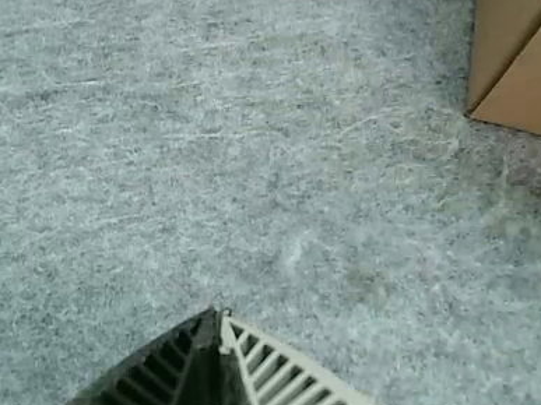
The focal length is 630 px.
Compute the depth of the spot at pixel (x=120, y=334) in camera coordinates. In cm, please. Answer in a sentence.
The spot at pixel (x=120, y=334) lies at roughly 16.4cm from the camera.
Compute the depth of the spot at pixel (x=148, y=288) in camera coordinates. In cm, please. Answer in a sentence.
The spot at pixel (x=148, y=288) lies at roughly 17.0cm from the camera.
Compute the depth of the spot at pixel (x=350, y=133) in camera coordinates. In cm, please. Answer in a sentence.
The spot at pixel (x=350, y=133) lies at roughly 19.9cm from the camera.
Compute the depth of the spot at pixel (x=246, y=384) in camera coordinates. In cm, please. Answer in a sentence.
The spot at pixel (x=246, y=384) lies at roughly 10.5cm from the camera.
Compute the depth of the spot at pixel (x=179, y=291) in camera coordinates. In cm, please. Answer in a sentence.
The spot at pixel (x=179, y=291) lies at roughly 17.1cm from the camera.
